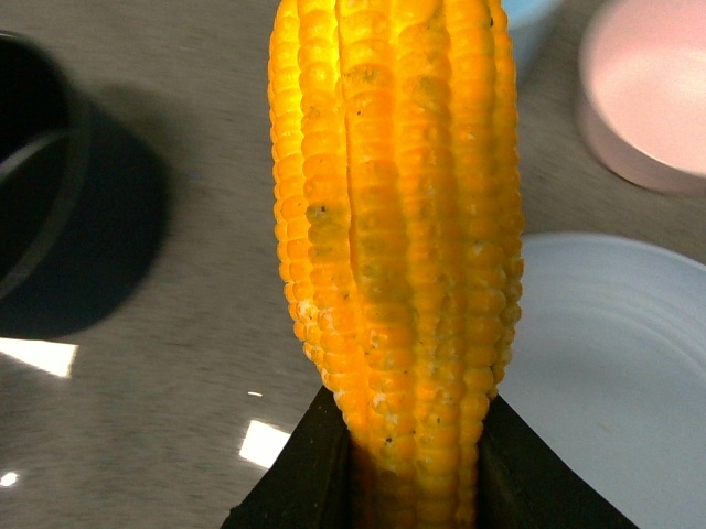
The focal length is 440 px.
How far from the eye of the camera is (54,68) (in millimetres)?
226

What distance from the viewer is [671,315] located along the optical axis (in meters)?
0.206

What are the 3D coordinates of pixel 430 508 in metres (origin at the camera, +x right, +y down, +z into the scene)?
(0.013, 0.040, 0.073)

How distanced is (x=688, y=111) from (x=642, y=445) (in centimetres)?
17.6

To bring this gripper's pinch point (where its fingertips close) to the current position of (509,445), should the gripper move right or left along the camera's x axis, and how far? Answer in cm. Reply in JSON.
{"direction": "right", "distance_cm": 1.7}

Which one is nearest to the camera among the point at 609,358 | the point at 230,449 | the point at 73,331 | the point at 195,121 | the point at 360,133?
the point at 360,133

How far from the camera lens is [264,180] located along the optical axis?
0.917 feet

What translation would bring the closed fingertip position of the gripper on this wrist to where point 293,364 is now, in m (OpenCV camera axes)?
(-0.041, 0.031, 0.147)

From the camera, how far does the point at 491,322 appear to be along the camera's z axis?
7.3cm

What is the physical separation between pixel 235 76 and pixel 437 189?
0.280m

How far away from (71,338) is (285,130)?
0.270 m

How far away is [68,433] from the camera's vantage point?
265 mm

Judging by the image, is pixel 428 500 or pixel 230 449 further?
pixel 230 449

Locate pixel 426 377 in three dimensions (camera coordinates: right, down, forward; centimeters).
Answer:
(1.2, 1.7, 7.1)

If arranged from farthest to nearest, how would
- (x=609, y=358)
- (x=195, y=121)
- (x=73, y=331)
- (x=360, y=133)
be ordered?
(x=195, y=121) → (x=73, y=331) → (x=609, y=358) → (x=360, y=133)

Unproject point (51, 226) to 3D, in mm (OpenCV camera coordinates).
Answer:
(-136, -20, 196)

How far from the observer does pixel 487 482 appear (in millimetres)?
74

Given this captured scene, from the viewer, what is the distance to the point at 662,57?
0.789 feet

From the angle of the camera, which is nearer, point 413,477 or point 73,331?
point 413,477

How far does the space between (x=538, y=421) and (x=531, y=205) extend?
0.373ft

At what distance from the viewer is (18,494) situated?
10.34 inches

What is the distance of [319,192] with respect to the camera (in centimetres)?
7.4

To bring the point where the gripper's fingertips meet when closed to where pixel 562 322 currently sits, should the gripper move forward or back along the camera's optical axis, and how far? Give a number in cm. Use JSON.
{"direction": "forward", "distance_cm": 11.7}

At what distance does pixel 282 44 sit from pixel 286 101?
0.011 m

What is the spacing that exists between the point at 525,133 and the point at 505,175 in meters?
0.201

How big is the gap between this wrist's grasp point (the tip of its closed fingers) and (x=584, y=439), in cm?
15.5

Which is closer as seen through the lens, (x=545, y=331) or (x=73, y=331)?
(x=545, y=331)
